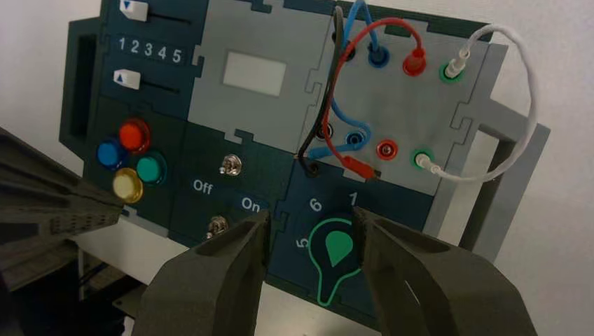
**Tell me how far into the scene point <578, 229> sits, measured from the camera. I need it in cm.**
roughly 24.5 cm

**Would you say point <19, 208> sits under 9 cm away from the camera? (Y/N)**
N

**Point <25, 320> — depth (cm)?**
roughly 35.1 cm

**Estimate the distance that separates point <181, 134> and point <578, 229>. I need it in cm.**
roughly 34.1 cm

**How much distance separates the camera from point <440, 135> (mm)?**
roughly 191 mm

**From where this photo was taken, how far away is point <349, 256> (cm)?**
roughly 19.8 cm

